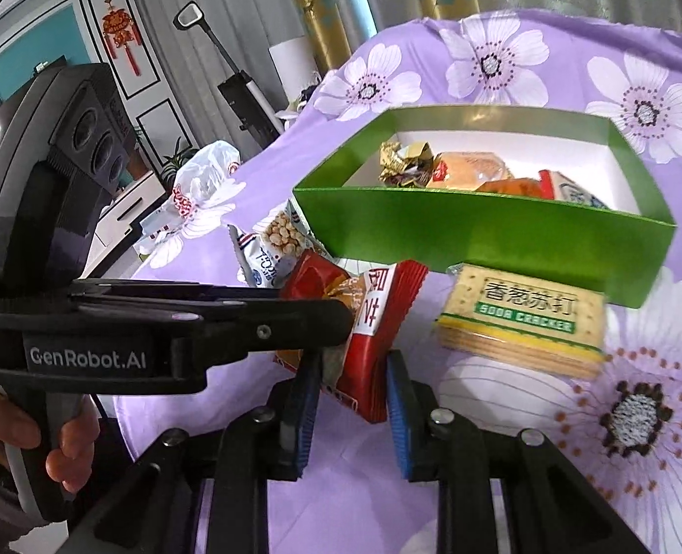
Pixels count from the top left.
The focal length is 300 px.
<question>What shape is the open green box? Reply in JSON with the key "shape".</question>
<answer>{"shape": "rectangular"}</answer>
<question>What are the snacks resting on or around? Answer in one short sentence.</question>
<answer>They are on a purple cloth with large white flowers.</answer>
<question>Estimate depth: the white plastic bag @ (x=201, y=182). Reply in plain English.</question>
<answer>Maybe 77.2 cm.</answer>
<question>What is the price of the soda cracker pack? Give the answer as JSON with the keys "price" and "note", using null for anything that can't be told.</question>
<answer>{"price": null, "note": "The price can't be told from the photo."}</answer>
